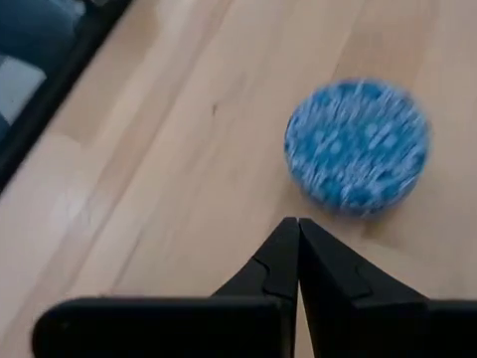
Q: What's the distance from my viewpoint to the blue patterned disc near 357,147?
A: 5.4 inches
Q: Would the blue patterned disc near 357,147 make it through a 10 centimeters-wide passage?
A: yes
